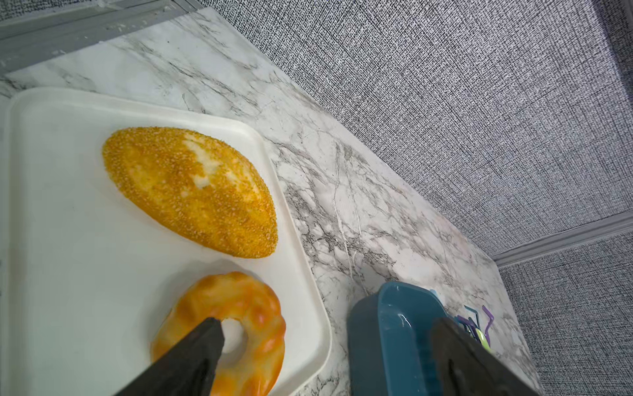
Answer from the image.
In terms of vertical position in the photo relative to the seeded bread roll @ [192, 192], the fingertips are further down.
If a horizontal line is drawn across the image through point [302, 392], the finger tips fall above it.
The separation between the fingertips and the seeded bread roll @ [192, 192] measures 156 millimeters.
